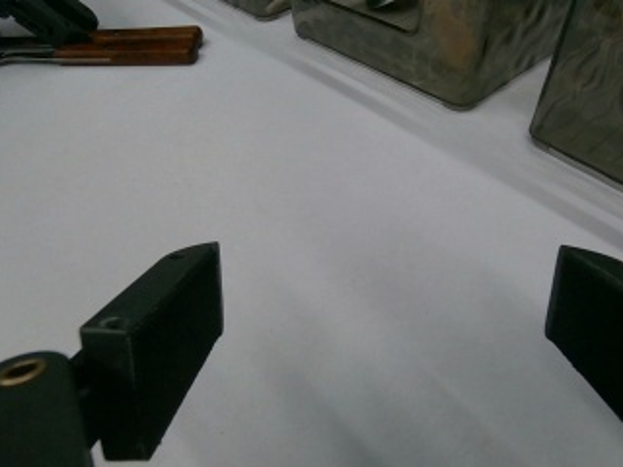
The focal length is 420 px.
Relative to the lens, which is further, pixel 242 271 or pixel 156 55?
pixel 156 55

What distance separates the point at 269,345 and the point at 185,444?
0.037 meters

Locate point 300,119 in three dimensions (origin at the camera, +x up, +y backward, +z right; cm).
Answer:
(6.1, -22.8, -0.5)

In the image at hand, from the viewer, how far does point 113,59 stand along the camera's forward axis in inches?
11.58

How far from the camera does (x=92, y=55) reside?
295 mm

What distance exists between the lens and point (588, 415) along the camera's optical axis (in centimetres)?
11.4

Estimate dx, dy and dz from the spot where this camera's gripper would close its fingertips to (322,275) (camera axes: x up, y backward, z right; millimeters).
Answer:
(-9, -47, -13)

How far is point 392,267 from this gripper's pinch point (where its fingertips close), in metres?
0.048

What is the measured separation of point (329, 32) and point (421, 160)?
0.123 m

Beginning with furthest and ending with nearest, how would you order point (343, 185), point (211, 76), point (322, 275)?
1. point (211, 76)
2. point (343, 185)
3. point (322, 275)

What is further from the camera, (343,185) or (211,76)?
(211,76)

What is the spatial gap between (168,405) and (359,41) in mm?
231

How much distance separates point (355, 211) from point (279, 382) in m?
0.077

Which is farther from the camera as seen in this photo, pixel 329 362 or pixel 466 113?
pixel 466 113

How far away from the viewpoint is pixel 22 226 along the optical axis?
0.199m

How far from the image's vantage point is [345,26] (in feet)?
0.819

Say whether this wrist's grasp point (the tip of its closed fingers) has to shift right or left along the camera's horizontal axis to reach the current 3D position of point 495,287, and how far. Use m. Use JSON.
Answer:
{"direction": "right", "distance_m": 0.048}

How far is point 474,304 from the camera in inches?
5.60

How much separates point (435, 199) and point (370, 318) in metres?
0.063

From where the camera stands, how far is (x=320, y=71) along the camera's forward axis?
0.856 ft

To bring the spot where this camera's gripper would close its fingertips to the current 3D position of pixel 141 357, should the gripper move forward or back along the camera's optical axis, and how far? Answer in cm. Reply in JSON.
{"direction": "back", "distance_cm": 4.5}

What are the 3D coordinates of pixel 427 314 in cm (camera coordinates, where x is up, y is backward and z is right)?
(-2.8, -14.2, 4.0)

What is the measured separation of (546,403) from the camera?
11.8 centimetres

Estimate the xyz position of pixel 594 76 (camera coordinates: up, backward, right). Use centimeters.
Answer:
(6.1, -15.6, 11.0)

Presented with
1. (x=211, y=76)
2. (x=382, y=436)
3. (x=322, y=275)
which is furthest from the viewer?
(x=211, y=76)

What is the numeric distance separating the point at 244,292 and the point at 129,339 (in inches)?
3.76

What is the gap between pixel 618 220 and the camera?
15.6cm
